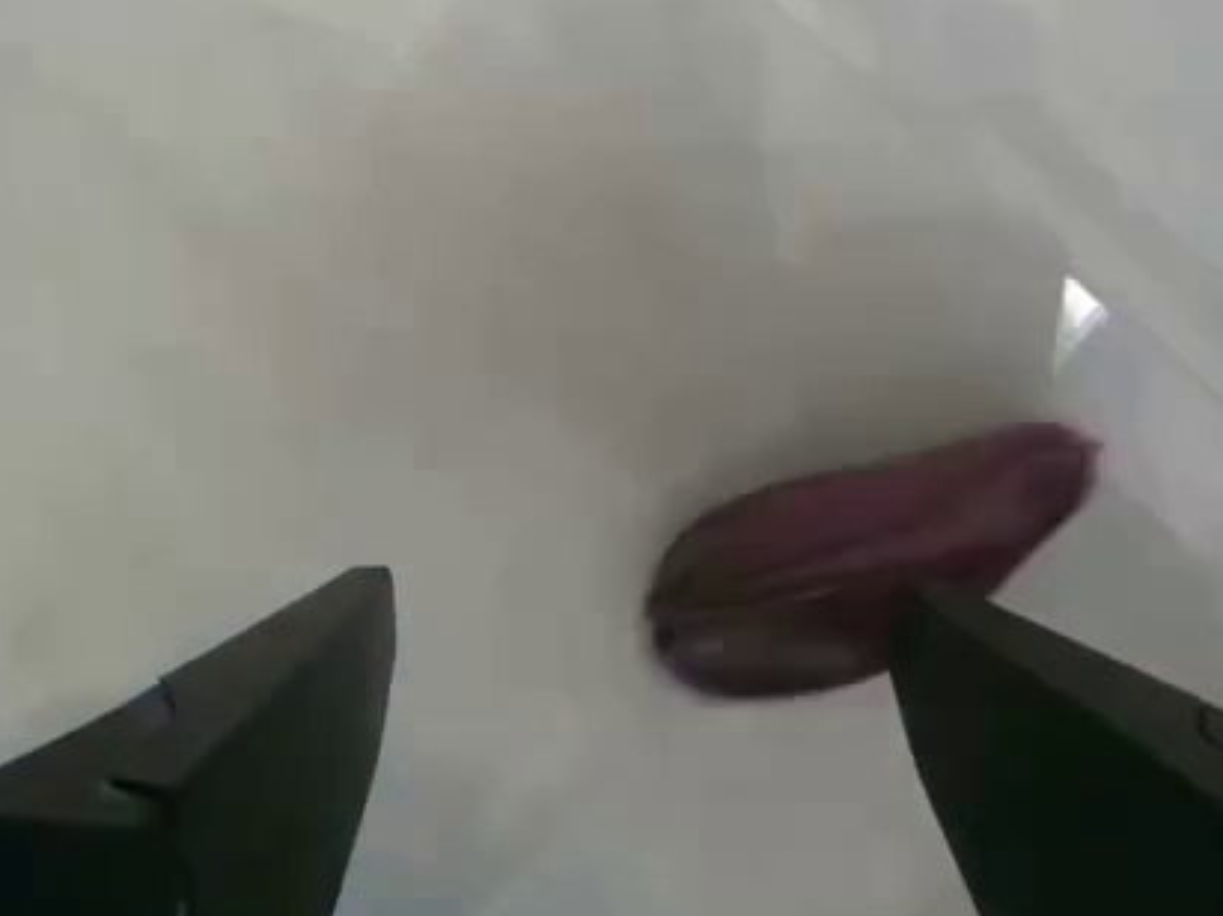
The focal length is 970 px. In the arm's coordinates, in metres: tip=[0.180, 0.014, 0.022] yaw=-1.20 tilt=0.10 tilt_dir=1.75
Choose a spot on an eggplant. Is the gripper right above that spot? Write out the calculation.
Eggplant: at (870, 557)
Spot straight below the gripper: (655, 498)
Error right in the image ≈ 0.029 m
Error up in the image ≈ -0.003 m
Image right, in the arm's axes = (cos(yaw), sin(yaw)) = (cos(-1.20), sin(-1.20)) = (0.362, -0.932)
Image up, in the arm's axes = (-sin(yaw), cos(yaw)) = (0.932, 0.362)
Move = error right * image right + error up * image up = 0.029 * (0.362, -0.932) + (-0.003) * (0.932, 0.362) = (0.008, -0.028) m
New position = tip + move = (0.180, 0.014) + (0.008, -0.028) = (0.188, -0.014) m
Distance to move = sqrt(0.008^2 + (-0.028)^2) = 0.029 m
Lined up (within 0.02 m)? 0.029 >= 0.02, so no
